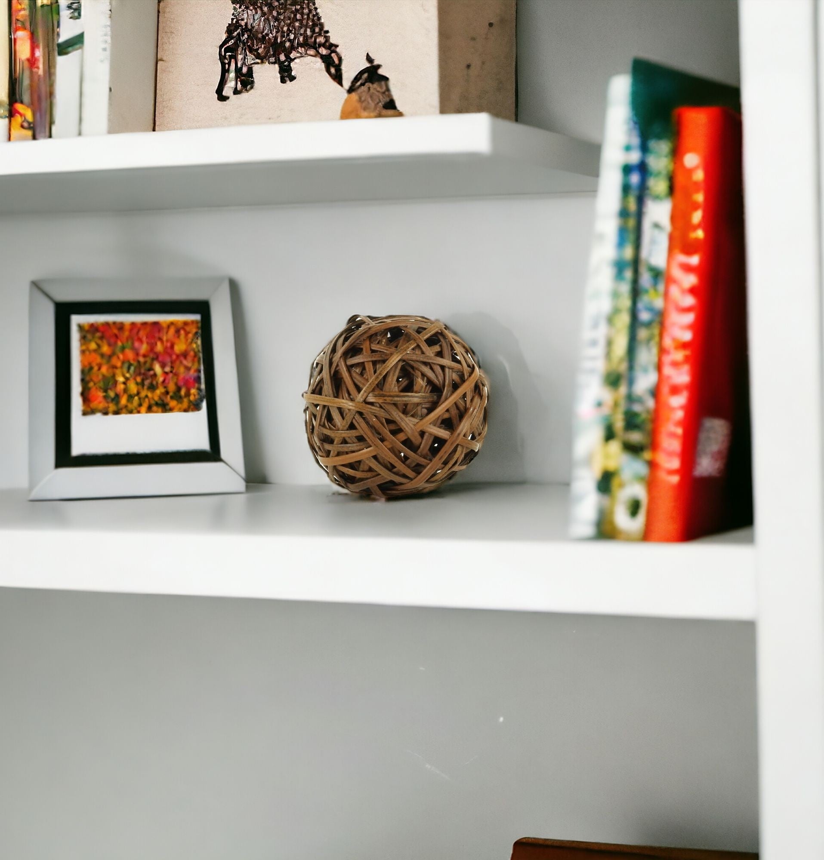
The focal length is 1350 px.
In the depth comparison of the colorful painted book spine at (651,276) and the woven wicker ball, the closer one is the colorful painted book spine.
The width of the woven wicker ball is 12.7 centimeters.
End to end, the red book spans about 23.6 centimeters.
Taking its longest dimension, the colorful painted book spine at (651,276) measures about 25.7 centimeters.
Tip to tip, the white book spine at (600,308) measures about 25.4 centimeters.
